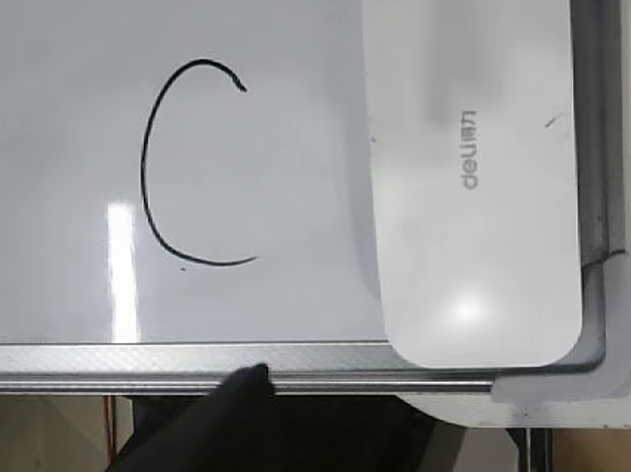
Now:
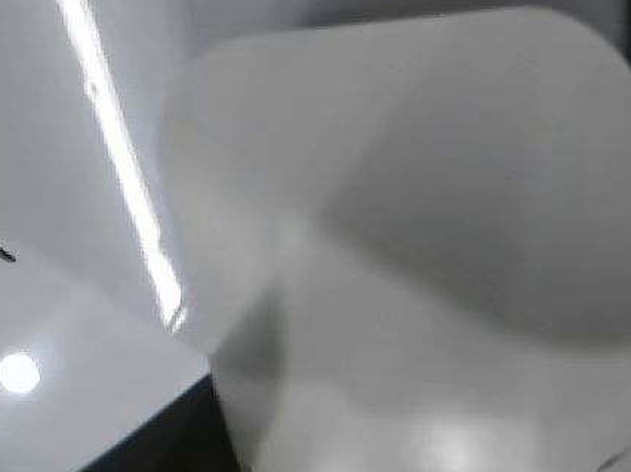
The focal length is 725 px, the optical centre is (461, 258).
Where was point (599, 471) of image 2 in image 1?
[545, 127]
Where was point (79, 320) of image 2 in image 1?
[269, 128]
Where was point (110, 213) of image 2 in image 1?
[305, 62]
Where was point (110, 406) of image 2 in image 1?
[270, 188]
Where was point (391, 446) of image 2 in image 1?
[447, 116]
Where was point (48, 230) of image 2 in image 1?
[269, 72]
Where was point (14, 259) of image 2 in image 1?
[246, 90]
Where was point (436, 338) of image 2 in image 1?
[474, 56]
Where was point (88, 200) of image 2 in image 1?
[296, 55]
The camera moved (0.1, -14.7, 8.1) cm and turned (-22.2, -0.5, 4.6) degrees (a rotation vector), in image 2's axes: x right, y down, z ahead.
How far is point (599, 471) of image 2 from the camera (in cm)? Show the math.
Match in image 1: (545, 127)
Lens distortion: small
With the camera's turn undone = (545, 127) rotated by (22.2, 0.5, -4.6) degrees = (541, -211)
Parallax in y = -211 - 471 = -682 px
Pixels from centre = -211 - 258 = -469 px
Depth = (focal length * move down - pixels from centre * move ahead) / parallax = (725 * (-14.7) - (-469) * 8.1) / (-682) = (-10657.5 - (-3798.9)) / (-682) = -6858.6 / (-682) = 10.1 cm
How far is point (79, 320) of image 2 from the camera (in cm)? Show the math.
Match in image 1: (269, 128)
Lens distortion: small
With the camera's turn undone = (269, 128) rotated by (22.2, 0.5, -4.6) degrees = (222, -181)
Parallax in y = -181 - 320 = -501 px
Pixels from centre = -181 - 258 = -439 px
Depth = (focal length * move down - pixels from centre * move ahead) / parallax = (725 * (-14.7) - (-439) * 8.1) / (-501) = (-10657.5 - (-3555.9)) / (-501) = -7101.6 / (-501) = 14.2 cm
